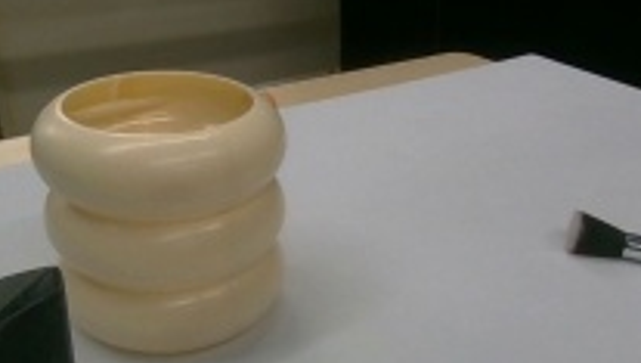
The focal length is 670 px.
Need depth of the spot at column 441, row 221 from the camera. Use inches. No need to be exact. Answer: 16 inches.
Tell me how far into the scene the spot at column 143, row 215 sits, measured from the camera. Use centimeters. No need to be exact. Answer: 25 centimeters.
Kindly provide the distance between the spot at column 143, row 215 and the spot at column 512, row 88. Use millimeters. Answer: 462 millimeters.
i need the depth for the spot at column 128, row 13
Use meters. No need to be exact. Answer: 1.61 meters.
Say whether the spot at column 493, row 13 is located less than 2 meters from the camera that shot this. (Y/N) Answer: Y.
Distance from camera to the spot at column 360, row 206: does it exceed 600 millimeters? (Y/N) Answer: N.
